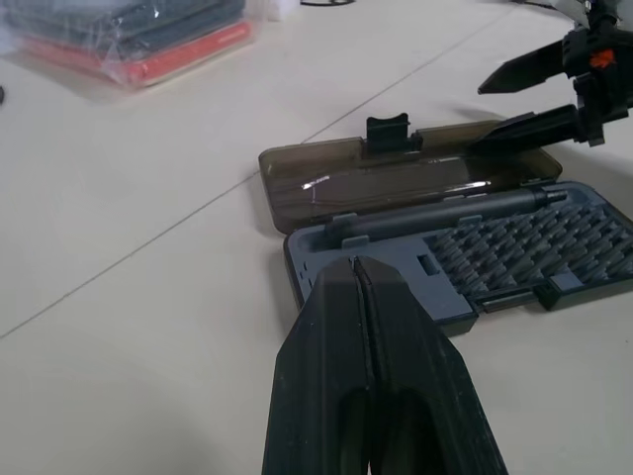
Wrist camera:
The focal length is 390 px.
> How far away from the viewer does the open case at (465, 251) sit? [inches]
about 8.2 in
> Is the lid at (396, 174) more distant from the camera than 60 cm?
no
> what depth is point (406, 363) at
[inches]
about 2.4 in
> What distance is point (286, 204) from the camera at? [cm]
about 25.3 cm
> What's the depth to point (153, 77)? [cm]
about 37.5 cm
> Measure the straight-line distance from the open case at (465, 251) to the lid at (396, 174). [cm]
about 8.9 cm
